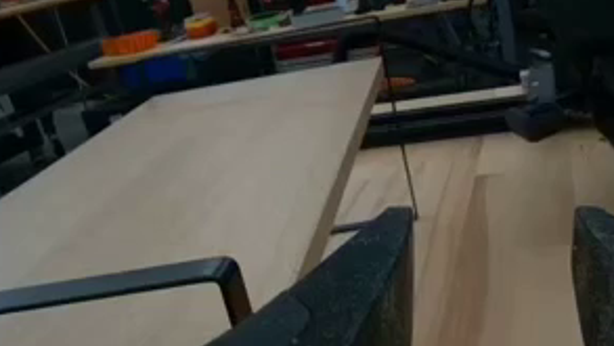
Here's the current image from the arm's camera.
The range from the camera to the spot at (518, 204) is fifty-nine centimetres.
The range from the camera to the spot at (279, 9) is three hundred fifty-one centimetres.
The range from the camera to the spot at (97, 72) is three hundred seventy centimetres.
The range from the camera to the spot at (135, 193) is thirty-seven centimetres.
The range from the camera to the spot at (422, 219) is sixty-one centimetres.
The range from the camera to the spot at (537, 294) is forty-five centimetres.
